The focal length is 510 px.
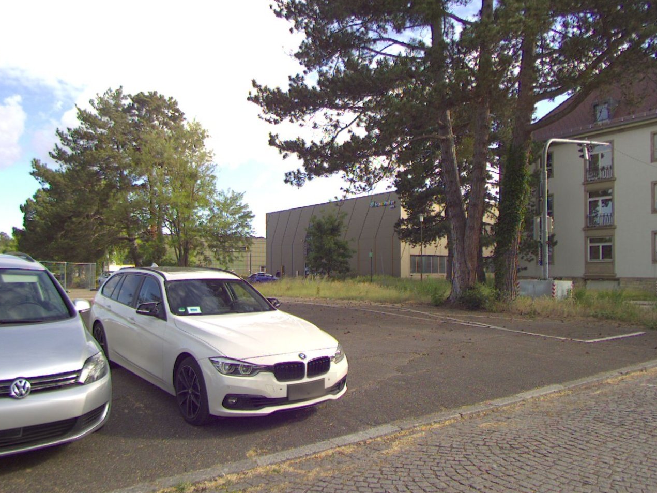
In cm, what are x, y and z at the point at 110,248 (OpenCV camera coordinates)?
(-2478, 18, 5547)

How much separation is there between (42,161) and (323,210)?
1026 inches

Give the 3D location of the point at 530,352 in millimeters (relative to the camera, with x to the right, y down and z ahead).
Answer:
(3500, 1785, 9348)

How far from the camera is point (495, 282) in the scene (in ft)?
60.3

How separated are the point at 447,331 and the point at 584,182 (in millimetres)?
36973

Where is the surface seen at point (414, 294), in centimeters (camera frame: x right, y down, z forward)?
(321, 178, 1991)

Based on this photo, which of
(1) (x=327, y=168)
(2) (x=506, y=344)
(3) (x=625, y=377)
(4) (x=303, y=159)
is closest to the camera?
(3) (x=625, y=377)

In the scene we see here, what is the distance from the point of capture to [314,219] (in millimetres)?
48995

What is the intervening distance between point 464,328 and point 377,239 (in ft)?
160

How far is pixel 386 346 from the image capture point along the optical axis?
30.5 feet

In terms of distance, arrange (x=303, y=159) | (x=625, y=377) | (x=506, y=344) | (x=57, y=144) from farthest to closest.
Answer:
(x=57, y=144), (x=303, y=159), (x=506, y=344), (x=625, y=377)

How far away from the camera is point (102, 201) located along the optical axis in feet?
150

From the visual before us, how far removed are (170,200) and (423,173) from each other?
2185cm

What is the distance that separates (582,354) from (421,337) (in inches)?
108

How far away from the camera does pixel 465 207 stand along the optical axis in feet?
59.9

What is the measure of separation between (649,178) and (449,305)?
99.6ft

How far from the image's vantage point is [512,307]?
16490mm

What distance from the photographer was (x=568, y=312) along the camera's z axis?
15219 mm

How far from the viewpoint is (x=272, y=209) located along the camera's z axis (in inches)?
3038

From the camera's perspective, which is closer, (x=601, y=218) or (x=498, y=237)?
(x=498, y=237)

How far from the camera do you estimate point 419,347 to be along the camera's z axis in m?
9.39

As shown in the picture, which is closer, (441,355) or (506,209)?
(441,355)

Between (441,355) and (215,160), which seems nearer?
(441,355)
